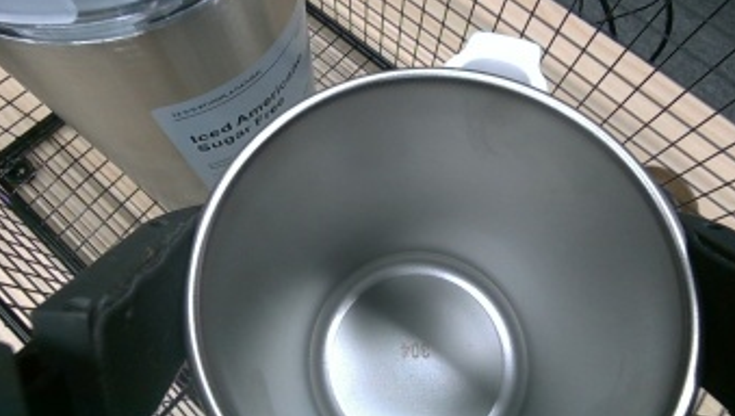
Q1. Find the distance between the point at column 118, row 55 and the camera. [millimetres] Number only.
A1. 103

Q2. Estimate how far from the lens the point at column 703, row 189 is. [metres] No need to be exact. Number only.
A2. 0.28

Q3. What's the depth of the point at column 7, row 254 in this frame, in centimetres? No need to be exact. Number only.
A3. 25

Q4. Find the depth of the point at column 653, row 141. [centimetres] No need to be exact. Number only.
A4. 29

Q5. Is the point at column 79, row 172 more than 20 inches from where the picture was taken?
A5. no

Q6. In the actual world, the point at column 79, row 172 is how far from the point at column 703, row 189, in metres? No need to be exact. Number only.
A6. 0.37

